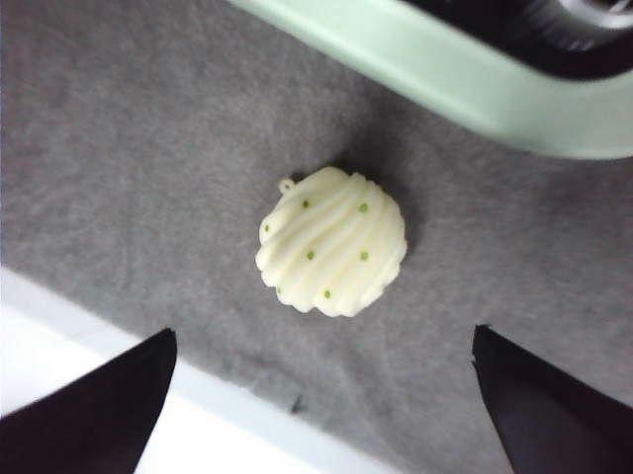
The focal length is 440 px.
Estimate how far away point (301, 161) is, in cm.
17.9
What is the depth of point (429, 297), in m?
0.185
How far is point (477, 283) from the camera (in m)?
0.181
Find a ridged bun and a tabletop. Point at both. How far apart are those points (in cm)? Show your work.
Ridged bun: at (333, 240), depth ≈ 15.5 cm
Tabletop: at (120, 148), depth ≈ 18.5 cm
Difference across the image ≈ 9.6 cm
Depth difference = 18.5 - 15.5 = 3.0 cm
Distance = √(difference across the image² + depth difference²) = √(9.6² + 3.0²) = 10.1 cm
